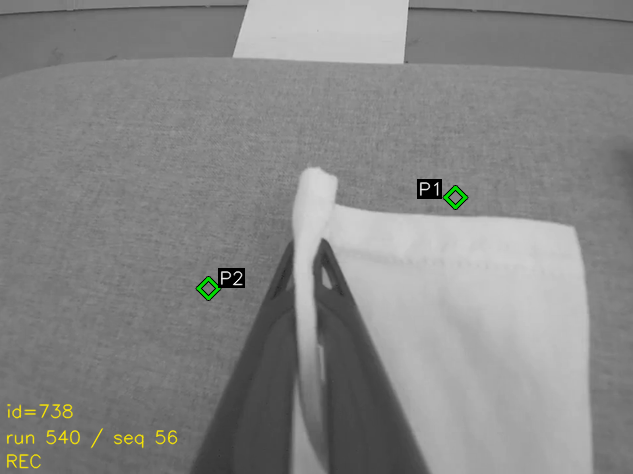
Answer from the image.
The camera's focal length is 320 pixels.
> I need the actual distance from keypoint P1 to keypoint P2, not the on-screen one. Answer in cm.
9.5
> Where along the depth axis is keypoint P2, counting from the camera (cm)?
11.6
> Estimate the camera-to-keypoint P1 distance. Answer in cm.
11.9
